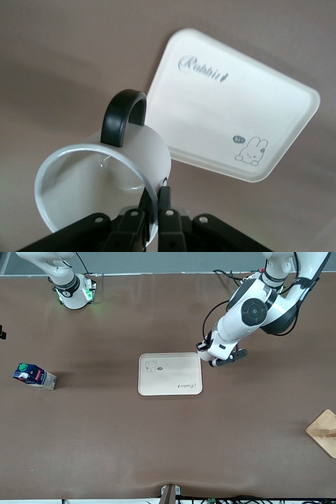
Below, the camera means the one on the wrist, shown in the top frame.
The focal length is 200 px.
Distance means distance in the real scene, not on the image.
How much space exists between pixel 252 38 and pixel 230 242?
321 millimetres

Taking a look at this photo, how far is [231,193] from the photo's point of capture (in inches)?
18.16

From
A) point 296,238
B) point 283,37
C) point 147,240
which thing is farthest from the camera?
point 296,238

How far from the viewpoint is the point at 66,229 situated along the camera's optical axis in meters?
0.103

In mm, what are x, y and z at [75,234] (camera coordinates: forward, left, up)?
(98, 46, -52)

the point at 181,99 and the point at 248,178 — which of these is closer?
the point at 181,99

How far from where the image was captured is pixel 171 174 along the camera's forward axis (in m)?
0.422

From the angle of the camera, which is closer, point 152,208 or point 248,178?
point 152,208

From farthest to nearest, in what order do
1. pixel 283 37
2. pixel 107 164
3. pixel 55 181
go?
pixel 283 37, pixel 107 164, pixel 55 181

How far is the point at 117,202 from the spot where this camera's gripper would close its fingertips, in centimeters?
5.6

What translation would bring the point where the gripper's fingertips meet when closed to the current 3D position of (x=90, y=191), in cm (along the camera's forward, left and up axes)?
(2.4, 6.3, 0.3)

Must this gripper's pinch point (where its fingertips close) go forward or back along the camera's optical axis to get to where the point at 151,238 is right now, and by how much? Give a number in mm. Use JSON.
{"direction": "back", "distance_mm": 25}

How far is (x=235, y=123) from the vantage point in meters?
0.383

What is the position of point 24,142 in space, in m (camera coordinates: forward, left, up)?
(0.362, 0.260, -0.027)

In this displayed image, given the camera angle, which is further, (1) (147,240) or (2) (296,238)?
(2) (296,238)

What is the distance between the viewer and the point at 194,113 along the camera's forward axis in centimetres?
36.7

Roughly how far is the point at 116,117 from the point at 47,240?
3.07 inches

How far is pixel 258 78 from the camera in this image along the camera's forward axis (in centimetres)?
35.0

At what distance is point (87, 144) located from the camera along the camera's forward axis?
133 millimetres

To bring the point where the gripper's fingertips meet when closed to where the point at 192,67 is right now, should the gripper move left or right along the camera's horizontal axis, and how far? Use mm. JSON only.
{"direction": "right", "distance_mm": 48}

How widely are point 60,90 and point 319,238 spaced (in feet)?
2.439

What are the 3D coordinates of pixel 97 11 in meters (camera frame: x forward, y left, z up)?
(0.289, 0.104, 0.167)

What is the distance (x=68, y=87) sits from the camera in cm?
32.9

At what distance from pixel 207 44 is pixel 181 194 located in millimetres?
308

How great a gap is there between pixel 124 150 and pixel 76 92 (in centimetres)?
24.0

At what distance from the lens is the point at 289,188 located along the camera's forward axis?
18.61 inches

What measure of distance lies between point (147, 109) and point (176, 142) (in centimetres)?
8.8
